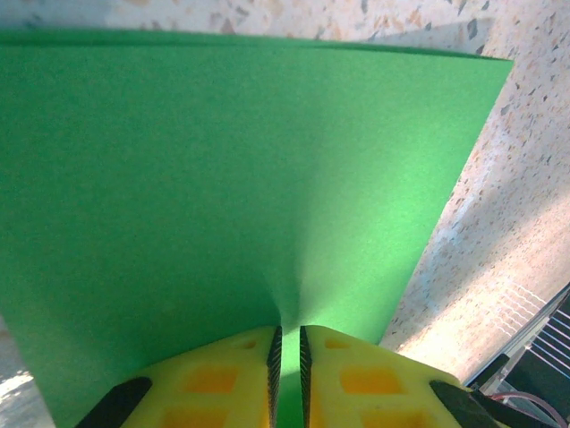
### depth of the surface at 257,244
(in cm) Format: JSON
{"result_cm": 7.0}

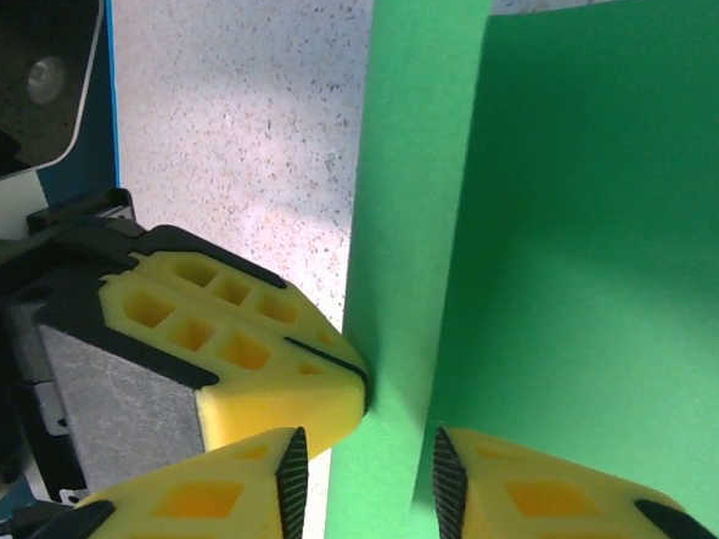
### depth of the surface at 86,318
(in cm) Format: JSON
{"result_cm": 9.7}

